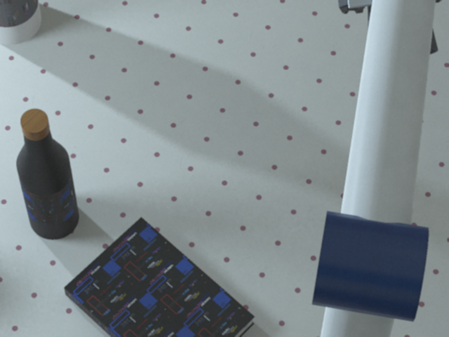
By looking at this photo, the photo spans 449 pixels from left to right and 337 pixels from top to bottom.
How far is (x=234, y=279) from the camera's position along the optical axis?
67.92 inches

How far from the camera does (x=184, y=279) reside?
5.580 feet

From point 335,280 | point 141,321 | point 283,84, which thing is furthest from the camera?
point 283,84

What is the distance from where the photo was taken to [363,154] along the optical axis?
1135 millimetres

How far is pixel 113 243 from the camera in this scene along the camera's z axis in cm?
172.1

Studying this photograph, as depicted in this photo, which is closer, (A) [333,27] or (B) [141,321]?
(B) [141,321]

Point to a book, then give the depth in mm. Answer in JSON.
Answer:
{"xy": [154, 291], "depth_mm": 1693}

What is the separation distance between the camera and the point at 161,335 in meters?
1.667

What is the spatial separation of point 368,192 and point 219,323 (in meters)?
0.603

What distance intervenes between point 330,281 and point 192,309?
2.089 feet

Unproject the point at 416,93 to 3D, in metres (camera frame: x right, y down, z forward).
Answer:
(0.155, -0.061, 1.183)

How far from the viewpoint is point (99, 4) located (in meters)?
1.909

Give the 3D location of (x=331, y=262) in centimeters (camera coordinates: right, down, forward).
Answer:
(7.7, 6.8, 105.9)

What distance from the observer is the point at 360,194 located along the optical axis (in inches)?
43.60

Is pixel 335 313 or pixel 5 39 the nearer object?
pixel 335 313

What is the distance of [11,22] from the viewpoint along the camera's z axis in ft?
6.017

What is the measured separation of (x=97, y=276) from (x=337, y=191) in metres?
0.312
